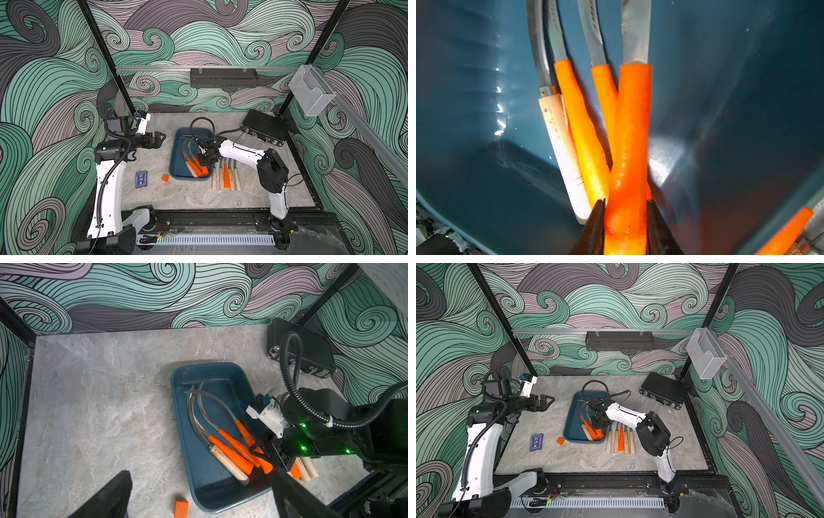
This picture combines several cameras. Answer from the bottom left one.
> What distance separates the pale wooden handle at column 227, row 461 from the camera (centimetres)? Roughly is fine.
39
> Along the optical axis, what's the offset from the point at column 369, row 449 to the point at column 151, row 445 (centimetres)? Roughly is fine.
19
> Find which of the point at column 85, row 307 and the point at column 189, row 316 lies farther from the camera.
point at column 189, row 316
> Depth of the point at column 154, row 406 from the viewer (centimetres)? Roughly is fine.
42
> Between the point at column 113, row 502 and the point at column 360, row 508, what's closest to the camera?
point at column 113, row 502
